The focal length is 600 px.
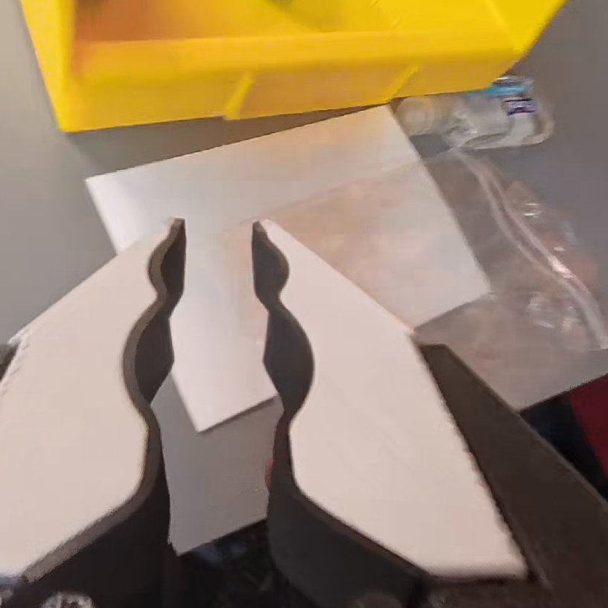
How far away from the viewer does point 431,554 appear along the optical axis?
68 mm

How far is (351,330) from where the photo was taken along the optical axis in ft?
0.33

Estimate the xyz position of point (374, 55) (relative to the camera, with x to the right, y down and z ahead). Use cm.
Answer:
(2.5, -9.5, 22.7)

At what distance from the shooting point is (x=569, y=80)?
1.217 feet

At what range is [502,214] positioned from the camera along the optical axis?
0.987 ft

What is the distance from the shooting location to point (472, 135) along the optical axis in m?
0.30

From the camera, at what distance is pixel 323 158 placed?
0.26 meters

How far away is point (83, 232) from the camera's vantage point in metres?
0.20

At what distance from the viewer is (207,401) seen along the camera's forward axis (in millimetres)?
203

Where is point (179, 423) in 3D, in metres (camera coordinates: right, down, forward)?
(-0.043, 0.039, 0.196)

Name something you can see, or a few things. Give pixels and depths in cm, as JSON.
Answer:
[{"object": "white sheet", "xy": [254, 188], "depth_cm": 24.2}]
